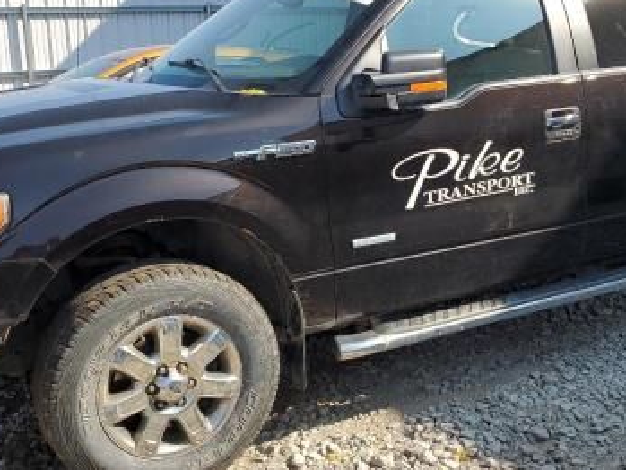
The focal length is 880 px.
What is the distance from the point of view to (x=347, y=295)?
3.54 meters

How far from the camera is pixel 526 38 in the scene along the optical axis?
3.89 metres

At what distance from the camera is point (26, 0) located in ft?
64.5

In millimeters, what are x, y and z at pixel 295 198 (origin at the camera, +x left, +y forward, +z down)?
(66, 3346, -139)

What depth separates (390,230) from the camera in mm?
3558

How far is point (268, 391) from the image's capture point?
3406 millimetres

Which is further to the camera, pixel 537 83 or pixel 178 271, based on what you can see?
pixel 537 83

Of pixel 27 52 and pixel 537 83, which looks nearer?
pixel 537 83

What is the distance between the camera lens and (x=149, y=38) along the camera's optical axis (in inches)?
824

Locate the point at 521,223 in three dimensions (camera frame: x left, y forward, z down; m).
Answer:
(-0.92, 3.85, -0.05)

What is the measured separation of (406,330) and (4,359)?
1.52 metres

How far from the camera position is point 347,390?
4184 millimetres

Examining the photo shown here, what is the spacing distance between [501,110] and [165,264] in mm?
1549

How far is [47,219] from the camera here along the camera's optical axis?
2.96m

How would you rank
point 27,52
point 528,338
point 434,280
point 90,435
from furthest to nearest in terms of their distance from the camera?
point 27,52
point 528,338
point 434,280
point 90,435

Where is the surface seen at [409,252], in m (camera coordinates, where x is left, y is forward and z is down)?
(-0.40, 3.62, 0.07)

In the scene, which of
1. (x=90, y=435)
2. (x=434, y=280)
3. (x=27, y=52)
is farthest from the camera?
(x=27, y=52)

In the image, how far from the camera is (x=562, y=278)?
4.26 meters

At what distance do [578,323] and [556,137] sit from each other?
140 centimetres

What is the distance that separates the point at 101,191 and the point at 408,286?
1.32m

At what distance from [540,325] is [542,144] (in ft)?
4.54

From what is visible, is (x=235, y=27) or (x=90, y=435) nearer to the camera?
(x=90, y=435)

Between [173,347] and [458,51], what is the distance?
5.58ft
